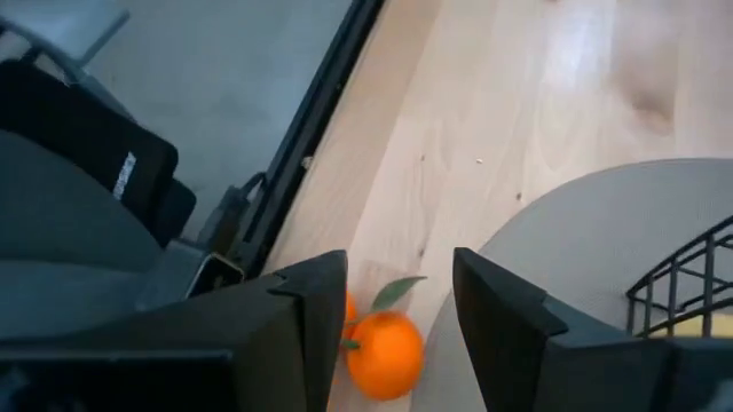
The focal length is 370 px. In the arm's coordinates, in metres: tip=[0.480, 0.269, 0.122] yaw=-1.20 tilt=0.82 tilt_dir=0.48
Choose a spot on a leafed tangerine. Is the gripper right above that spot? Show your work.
Leafed tangerine: pixel (384, 351)
Going straight down, the gripper lands at: (406, 314)
Offset right in the picture: about -0.011 m
Offset up in the picture: about -0.018 m
Picture right, in the arm's axes = (cos(yaw), sin(yaw)) = (cos(-1.20), sin(-1.20)) = (0.362, -0.932)
Picture up, in the arm's axes = (-sin(yaw), cos(yaw)) = (0.932, 0.362)
Move = offset right * picture right + offset up * picture up = -0.011 * (0.362, -0.932) + (-0.018) * (0.932, 0.362) = (-0.021, 0.004) m
New position = tip + move = (0.480, 0.269) + (-0.021, 0.004) = (0.459, 0.273) m
Length of the move = sqrt((-0.021)^2 + 0.004^2) = 0.021 m
Lined up (within 0.02 m)? 0.021 >= 0.02, so no
